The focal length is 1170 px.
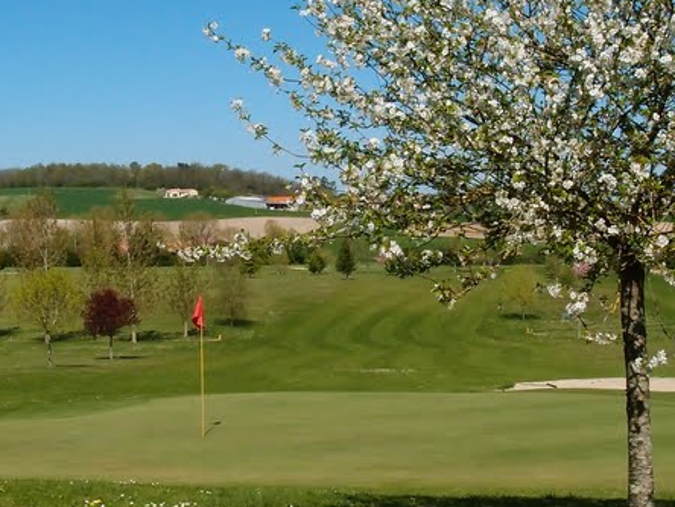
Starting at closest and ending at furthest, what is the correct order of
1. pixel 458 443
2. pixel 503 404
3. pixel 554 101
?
pixel 554 101
pixel 458 443
pixel 503 404

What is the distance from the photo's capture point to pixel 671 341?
9.87 metres

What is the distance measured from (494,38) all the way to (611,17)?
903mm

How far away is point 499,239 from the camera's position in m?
9.35

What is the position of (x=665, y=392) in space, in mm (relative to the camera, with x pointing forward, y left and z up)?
(36538, -10021, -4218)

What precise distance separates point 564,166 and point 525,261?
6.48ft

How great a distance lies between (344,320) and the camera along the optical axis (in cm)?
7124

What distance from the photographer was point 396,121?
9338 mm

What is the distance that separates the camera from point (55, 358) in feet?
196

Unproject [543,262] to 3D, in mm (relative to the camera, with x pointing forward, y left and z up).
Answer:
(10443, -1816, -76)

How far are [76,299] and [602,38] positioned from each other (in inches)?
2212

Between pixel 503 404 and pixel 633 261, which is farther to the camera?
pixel 503 404

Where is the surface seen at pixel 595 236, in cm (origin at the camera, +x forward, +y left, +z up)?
(906, -197, 13)

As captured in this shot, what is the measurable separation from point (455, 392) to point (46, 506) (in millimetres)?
22801

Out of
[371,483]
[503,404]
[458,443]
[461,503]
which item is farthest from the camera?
[503,404]

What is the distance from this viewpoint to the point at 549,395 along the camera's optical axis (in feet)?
102

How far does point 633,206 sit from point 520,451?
12.5 meters

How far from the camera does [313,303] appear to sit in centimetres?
7738

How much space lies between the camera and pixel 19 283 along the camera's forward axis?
6683 cm

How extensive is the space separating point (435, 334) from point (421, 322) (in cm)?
408

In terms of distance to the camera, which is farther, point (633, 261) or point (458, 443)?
point (458, 443)

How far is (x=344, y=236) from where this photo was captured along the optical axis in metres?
9.71
